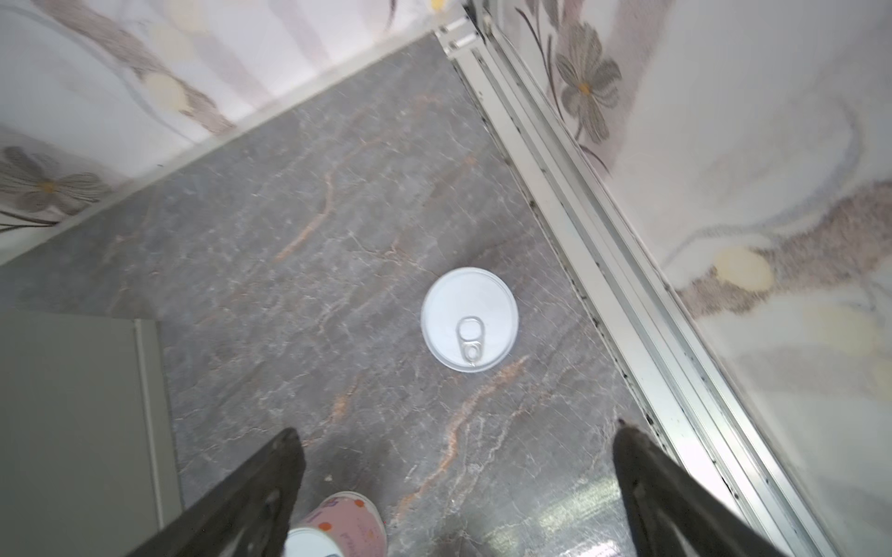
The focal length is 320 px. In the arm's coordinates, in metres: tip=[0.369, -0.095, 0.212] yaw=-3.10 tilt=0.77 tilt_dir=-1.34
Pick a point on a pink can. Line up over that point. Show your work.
Pink can: pixel (342, 530)
Going straight down, the gripper lands at: (495, 394)
Gap right in the picture ~ -0.115 m
Gap up in the picture ~ -0.087 m
Picture right, in the arm's axes = (cos(yaw), sin(yaw)) = (cos(-3.10), sin(-3.10)) = (-0.999, -0.042)
Picture up, in the arm's axes = (-sin(yaw), cos(yaw)) = (0.042, -0.999)
Move = gap right * picture right + gap up * picture up = -0.115 * (-0.999, -0.042) + (-0.087) * (0.042, -0.999) = (0.111, 0.092) m
New position = tip + move = (0.369, -0.095) + (0.111, 0.092) = (0.480, -0.003) m
Length of the move = sqrt(0.111**2 + 0.092**2) = 0.144 m
Lined up already (within 0.02 m)? 0.144 >= 0.02, so no
